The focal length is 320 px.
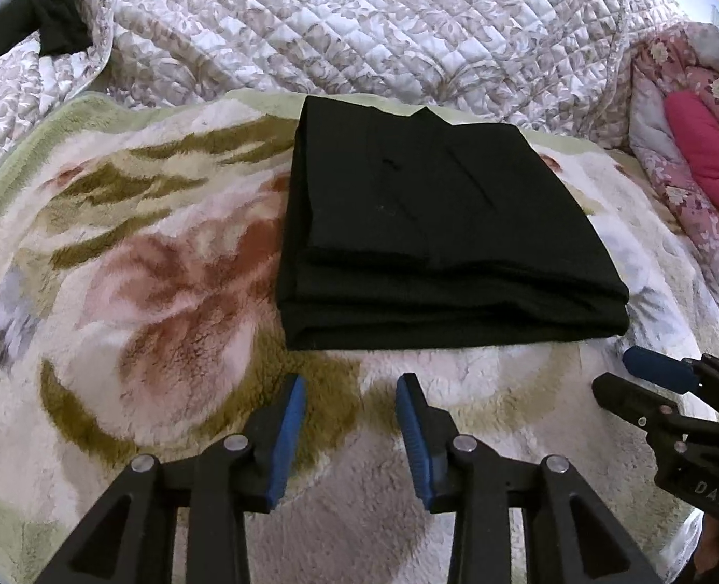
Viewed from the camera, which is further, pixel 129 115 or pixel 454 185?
pixel 129 115

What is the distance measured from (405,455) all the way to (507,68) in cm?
46.2

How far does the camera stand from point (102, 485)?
0.08 metres

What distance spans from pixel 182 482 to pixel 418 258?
117mm

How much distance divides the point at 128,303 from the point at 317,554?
0.16 meters

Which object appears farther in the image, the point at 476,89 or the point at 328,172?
the point at 476,89

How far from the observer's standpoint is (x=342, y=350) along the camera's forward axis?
0.14m

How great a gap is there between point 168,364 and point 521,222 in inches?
8.20

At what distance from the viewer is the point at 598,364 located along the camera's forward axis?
0.14 meters

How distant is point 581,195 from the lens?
245mm

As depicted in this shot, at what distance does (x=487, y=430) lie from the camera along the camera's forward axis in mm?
117

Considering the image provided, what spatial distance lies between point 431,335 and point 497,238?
2.43 inches

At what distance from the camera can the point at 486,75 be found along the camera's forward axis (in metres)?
0.33

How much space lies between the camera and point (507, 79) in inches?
13.27

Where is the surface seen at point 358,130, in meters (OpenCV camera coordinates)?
(0.000, -0.108, 0.193)

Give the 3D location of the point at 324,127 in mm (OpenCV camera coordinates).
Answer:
(-21, -105, 184)

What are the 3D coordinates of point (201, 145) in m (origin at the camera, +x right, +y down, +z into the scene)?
(-0.130, -0.123, 0.222)

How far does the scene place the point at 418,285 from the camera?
0.13 metres

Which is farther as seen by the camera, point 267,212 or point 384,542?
point 267,212

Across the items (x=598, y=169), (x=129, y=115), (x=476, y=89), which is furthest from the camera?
(x=476, y=89)

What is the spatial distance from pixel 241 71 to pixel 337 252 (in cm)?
34.2

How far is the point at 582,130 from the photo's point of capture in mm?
400

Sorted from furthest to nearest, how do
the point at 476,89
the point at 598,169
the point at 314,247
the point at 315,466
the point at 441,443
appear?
the point at 476,89
the point at 598,169
the point at 314,247
the point at 315,466
the point at 441,443
